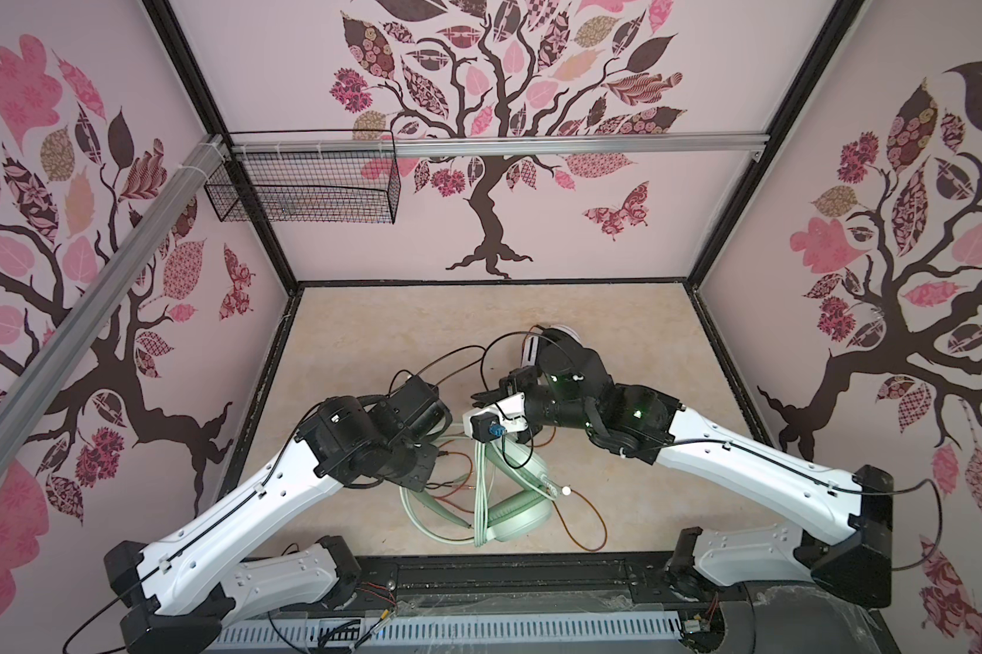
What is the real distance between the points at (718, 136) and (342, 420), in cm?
98.0
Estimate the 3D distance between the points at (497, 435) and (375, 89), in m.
0.731
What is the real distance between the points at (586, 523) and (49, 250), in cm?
95.3
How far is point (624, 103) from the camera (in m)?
0.896
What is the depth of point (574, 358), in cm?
50.8
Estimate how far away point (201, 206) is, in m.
0.853
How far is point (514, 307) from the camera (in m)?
1.185
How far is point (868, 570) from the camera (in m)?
0.401
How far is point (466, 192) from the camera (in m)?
1.064
